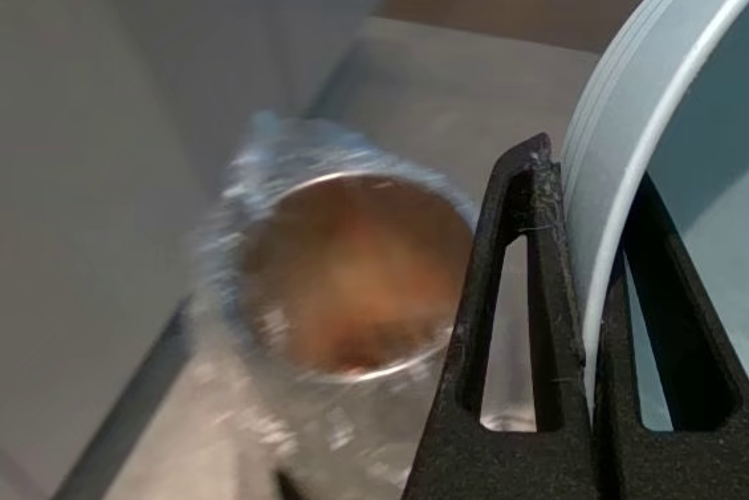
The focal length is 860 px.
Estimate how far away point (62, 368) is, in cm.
67.5
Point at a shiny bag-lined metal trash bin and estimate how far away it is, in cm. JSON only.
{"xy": [333, 304], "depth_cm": 75.4}
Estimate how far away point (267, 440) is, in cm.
61.0
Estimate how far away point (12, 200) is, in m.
0.587
